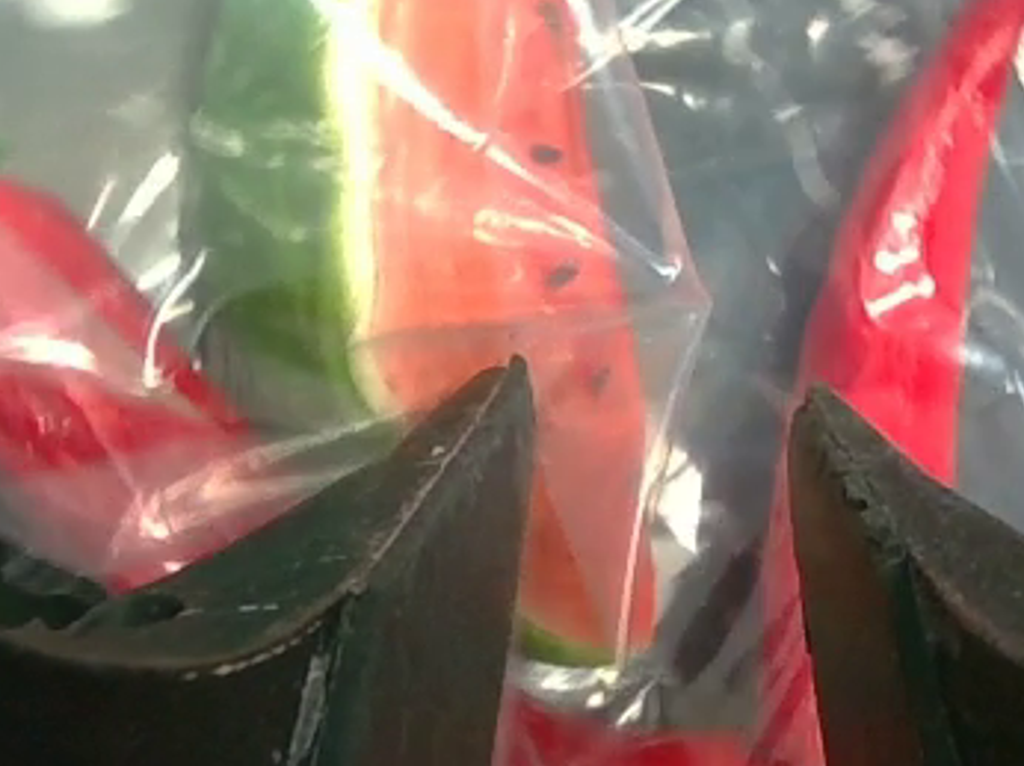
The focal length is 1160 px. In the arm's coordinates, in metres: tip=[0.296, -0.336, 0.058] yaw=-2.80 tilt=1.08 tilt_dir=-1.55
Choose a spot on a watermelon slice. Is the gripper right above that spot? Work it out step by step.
Watermelon slice: pixel (401, 190)
Going straight down, the gripper lands at: (577, 405)
Offset right in the picture ≈ -0.031 m
Offset up in the picture ≈ 0.027 m
Picture right, in the arm's axes = (cos(yaw), sin(yaw)) = (cos(-2.80), sin(-2.80)) = (-0.942, -0.335)
Picture up, in the arm's axes = (-sin(yaw), cos(yaw)) = (0.335, -0.942)
Move = offset right × picture right + offset up × picture up = -0.031 × (-0.942, -0.335) + 0.027 × (0.335, -0.942) = (0.038, -0.015) m
New position = tip + move = (0.296, -0.336) + (0.038, -0.015) = (0.334, -0.351) m
Distance to move = √(0.038² + (-0.015)²) = 0.041 m
Lined up (within 0.02 m)? 0.041 ≥ 0.02, so no
